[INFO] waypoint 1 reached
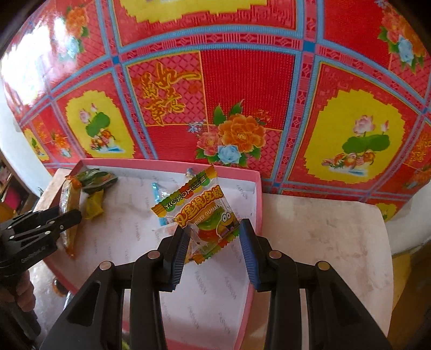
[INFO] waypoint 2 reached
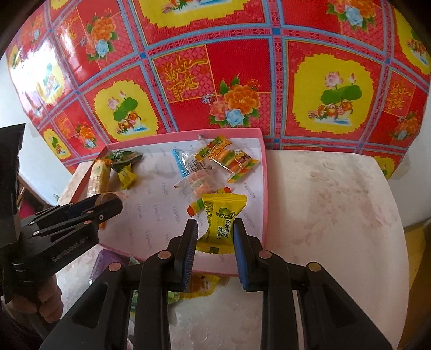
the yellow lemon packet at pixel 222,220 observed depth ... 12 cm
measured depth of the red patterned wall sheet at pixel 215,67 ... 15 cm
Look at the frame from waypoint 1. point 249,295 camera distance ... 10 cm
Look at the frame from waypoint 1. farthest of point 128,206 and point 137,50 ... point 128,206
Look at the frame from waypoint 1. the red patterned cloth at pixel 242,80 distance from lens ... 10 cm
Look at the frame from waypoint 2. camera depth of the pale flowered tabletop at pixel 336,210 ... 14 cm
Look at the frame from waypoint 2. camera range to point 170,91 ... 18 cm
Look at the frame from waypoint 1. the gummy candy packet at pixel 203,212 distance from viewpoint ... 11 cm
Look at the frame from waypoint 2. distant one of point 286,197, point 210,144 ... point 210,144
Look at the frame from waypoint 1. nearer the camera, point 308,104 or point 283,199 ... point 308,104
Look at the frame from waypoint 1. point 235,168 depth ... 17 cm
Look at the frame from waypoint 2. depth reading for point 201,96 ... 18 cm
